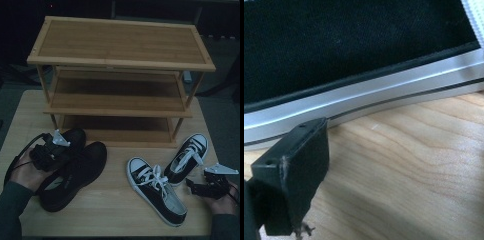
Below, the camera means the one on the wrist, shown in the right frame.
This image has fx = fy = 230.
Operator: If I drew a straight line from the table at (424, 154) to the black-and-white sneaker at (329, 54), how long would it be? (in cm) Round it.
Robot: 6 cm.
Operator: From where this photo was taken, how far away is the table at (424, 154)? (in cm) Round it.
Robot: 10 cm.
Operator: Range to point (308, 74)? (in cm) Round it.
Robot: 8 cm.
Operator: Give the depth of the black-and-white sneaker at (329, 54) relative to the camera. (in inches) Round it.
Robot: 3 in.
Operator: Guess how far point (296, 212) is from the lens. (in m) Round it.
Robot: 0.07 m.
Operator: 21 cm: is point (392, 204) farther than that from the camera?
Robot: No.
